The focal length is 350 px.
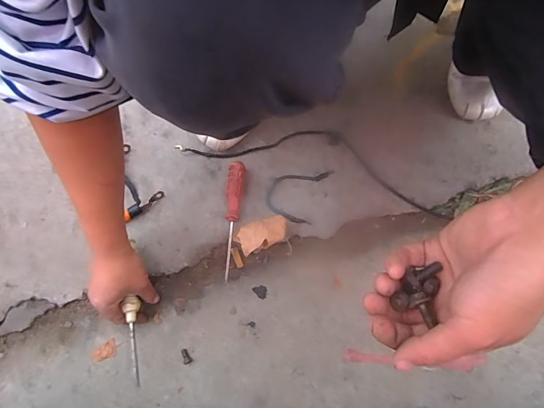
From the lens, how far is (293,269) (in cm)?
54.5

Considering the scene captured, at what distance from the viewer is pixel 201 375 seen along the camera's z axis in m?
0.504

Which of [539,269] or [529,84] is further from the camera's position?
[529,84]

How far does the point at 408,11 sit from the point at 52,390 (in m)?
0.687

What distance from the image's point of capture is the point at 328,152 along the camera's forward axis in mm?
576

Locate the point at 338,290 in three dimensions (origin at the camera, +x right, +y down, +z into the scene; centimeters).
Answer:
(10.0, 13.1, 53.5)

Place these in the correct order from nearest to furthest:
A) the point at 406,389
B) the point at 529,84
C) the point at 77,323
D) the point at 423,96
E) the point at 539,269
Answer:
the point at 539,269 < the point at 529,84 < the point at 406,389 < the point at 77,323 < the point at 423,96

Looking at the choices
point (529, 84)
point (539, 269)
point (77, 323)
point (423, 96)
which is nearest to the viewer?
point (539, 269)

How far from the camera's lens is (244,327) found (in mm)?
521

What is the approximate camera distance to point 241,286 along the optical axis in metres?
0.542

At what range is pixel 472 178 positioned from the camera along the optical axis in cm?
55.7

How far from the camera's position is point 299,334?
51.9 centimetres

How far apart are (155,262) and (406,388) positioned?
405 mm

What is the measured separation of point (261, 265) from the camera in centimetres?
55.1

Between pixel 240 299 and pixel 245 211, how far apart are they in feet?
0.439

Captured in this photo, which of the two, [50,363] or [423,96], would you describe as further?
[423,96]

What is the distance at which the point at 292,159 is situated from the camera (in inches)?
22.74

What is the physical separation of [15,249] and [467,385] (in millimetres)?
695

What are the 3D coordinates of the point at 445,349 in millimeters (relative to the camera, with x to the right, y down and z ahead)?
(103, 86, 210)

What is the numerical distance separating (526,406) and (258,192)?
47.1 cm

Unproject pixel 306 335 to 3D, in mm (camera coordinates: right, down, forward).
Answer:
(50, 192, 518)

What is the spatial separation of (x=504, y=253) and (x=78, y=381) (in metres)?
0.562

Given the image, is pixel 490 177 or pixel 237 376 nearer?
pixel 237 376
